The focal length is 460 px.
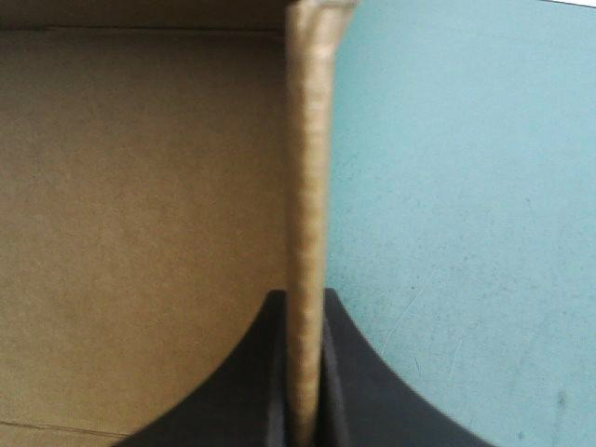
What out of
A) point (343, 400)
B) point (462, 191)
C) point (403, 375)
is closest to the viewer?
point (343, 400)

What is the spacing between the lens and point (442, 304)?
350mm

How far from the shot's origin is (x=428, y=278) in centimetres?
35.9

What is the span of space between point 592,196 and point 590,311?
92mm

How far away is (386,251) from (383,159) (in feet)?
0.273

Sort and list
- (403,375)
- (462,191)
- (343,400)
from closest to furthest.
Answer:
(343,400) < (403,375) < (462,191)

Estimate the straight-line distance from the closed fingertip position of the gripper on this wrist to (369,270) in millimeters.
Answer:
251

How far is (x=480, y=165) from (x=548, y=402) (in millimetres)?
184

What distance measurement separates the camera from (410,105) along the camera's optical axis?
0.417 metres

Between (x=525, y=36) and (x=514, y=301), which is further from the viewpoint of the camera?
(x=525, y=36)

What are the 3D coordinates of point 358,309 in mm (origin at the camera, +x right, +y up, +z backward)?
(48, -83, -355)

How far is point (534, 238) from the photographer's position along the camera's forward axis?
1.187ft

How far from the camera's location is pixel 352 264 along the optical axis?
1.212ft

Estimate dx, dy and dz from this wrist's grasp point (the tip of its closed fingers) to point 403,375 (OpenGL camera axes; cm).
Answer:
(7.5, -9.3, -21.1)

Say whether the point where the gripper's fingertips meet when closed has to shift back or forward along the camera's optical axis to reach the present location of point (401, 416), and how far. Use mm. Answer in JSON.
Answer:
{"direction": "back", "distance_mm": 55}

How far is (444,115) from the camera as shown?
410 mm

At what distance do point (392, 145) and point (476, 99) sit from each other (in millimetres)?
86

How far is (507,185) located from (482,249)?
60 millimetres

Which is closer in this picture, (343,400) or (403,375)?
(343,400)

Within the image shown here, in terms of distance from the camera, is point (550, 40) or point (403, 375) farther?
point (550, 40)

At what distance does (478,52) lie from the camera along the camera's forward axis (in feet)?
1.396

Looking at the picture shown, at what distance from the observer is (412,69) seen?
1.407ft

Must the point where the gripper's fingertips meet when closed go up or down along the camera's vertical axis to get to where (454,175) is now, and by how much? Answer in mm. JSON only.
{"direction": "up", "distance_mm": 54}

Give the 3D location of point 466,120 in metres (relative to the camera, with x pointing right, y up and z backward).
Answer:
(0.148, 0.071, -0.405)

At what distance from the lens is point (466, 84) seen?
41.8cm

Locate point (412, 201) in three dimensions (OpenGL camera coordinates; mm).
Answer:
(96, 0, -384)

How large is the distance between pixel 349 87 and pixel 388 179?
3.93 inches
